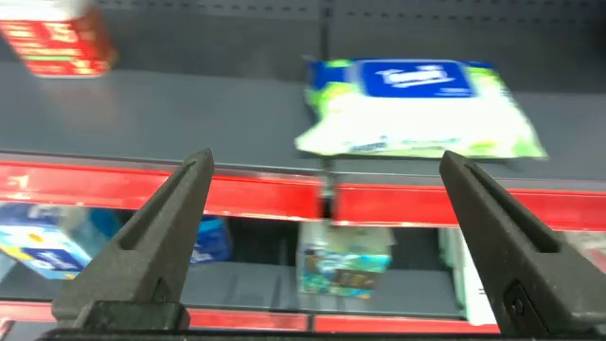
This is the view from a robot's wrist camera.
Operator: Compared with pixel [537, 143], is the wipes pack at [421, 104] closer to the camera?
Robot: yep
